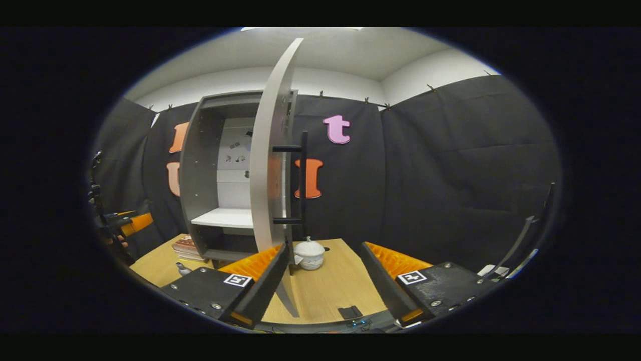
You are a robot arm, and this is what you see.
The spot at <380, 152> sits 120.0 cm from the camera.
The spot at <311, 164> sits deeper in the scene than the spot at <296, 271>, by 41.3 cm.
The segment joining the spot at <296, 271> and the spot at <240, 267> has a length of 69.9 cm.
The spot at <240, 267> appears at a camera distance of 8.6 cm.
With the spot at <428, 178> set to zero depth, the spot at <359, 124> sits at 30.6 cm.
